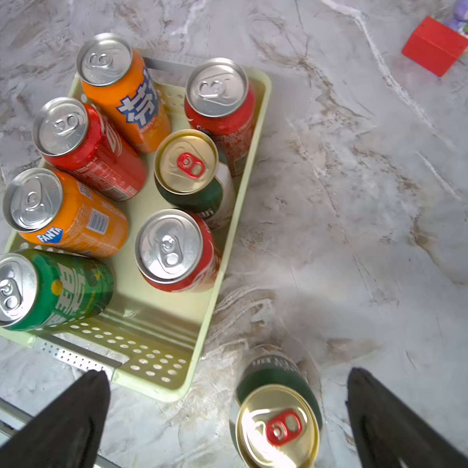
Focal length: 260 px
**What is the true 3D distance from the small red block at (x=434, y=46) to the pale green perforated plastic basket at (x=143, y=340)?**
Approximately 46.5 cm.

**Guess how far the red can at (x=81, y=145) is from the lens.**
It's roughly 23.0 cm from the lens.

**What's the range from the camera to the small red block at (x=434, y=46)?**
30.7 cm, roughly.

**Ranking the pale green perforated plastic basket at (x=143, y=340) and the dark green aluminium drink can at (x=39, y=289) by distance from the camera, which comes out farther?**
The pale green perforated plastic basket, I'd say.

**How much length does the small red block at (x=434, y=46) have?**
5.7 cm or so.

